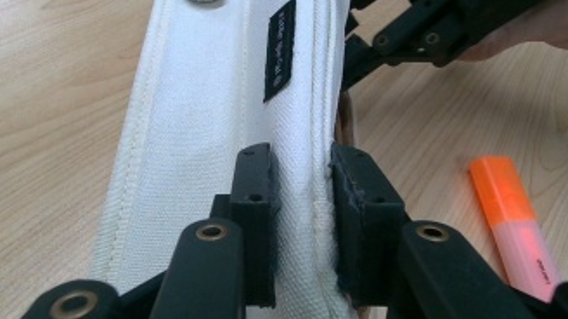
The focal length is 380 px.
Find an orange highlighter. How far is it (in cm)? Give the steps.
Location: (532, 274)
Edge pixels: (495, 237), (535, 221)
Span in the image = √((535 - 495)² + (237 - 221)²) = 43 px
True span ≈ 2.2 cm
Distance = focal length × true span / span in the image = 380 × 2.2 / 43 = 19.4 cm
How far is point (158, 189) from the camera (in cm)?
17.0
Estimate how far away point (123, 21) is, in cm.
22.2
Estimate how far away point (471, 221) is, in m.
0.211
